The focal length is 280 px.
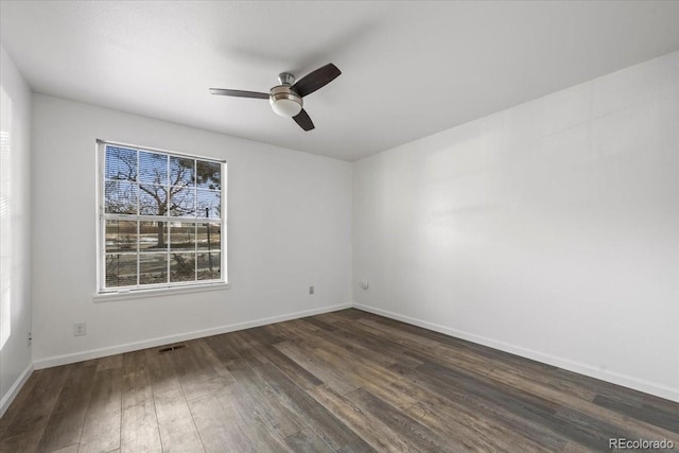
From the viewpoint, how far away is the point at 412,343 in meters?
3.28

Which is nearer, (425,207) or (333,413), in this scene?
(333,413)

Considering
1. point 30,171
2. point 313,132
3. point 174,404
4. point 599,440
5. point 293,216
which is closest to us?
point 599,440

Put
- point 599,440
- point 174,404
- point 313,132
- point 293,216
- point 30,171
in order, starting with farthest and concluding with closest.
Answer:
1. point 293,216
2. point 313,132
3. point 30,171
4. point 174,404
5. point 599,440

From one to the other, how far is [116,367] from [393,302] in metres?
3.32

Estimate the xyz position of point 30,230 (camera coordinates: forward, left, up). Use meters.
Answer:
(2.56, 2.79, -0.04)

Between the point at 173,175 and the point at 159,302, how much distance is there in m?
1.49

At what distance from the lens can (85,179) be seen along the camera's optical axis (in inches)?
112

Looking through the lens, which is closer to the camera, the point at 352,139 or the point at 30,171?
the point at 30,171

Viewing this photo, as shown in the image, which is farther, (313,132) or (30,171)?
(313,132)

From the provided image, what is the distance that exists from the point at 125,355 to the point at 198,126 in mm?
2645

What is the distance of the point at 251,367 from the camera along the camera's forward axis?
2678 millimetres

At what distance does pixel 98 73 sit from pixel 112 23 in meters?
0.78

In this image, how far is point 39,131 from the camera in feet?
8.72

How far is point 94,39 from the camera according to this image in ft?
6.38

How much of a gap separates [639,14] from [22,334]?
16.6 ft

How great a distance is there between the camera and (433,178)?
3.77 metres

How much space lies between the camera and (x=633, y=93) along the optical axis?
2.30m

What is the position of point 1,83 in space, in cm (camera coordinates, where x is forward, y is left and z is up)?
(195, 233, 99)

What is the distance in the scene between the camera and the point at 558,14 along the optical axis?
5.78 ft

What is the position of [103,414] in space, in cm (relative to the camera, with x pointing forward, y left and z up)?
(197, 164, -131)

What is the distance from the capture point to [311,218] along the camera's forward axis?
4.53m

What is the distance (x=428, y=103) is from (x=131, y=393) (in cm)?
370
